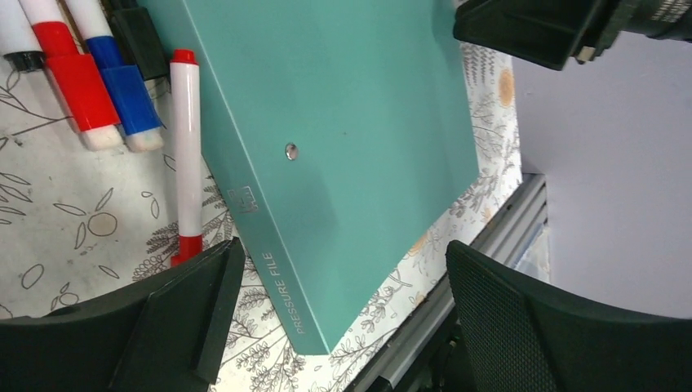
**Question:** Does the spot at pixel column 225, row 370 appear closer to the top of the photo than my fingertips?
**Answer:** No.

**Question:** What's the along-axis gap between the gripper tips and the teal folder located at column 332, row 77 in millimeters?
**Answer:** Around 89 mm to go.

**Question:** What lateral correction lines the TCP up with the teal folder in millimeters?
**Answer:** Estimate: 6 mm to the left.

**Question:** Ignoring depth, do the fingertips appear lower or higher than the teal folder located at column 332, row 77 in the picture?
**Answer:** The fingertips are lower in the picture.

